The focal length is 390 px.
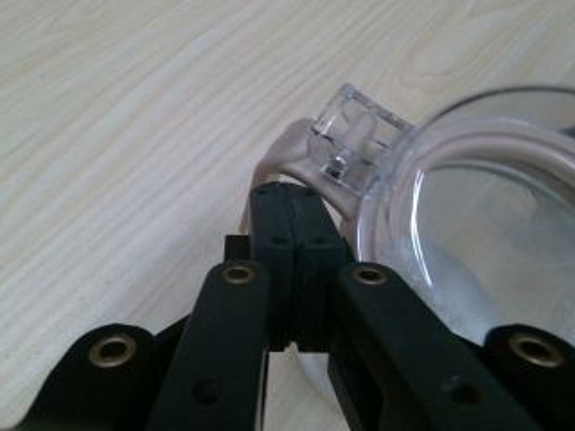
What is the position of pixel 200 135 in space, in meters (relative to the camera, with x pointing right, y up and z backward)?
(-0.046, 0.042, -0.201)

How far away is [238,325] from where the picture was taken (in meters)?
0.062

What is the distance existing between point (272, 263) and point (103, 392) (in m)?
0.042

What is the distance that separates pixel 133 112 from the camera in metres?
0.201

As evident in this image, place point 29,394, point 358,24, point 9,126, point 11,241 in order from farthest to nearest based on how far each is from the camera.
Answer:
point 358,24
point 9,126
point 11,241
point 29,394

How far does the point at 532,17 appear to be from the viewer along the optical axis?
27.7cm

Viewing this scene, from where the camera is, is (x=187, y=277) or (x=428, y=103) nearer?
(x=187, y=277)

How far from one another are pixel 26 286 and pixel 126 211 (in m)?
0.053

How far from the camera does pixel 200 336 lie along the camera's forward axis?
59mm

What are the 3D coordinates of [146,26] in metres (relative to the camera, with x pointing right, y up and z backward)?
(-0.085, 0.114, -0.227)

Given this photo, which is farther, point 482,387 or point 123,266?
point 123,266

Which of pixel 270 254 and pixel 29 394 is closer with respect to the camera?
pixel 270 254

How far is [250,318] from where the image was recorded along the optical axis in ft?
0.210

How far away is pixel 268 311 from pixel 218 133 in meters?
0.151

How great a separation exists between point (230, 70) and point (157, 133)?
0.059 metres

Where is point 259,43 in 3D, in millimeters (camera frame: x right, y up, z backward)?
(-17, 103, -234)

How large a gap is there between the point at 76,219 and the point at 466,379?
0.562ft

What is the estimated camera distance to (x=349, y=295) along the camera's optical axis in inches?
2.79

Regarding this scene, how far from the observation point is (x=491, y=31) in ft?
0.872

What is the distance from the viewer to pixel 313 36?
242mm

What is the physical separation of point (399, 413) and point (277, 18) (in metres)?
0.244

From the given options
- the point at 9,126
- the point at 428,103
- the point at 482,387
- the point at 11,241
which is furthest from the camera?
the point at 428,103

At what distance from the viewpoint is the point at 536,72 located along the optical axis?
0.254m
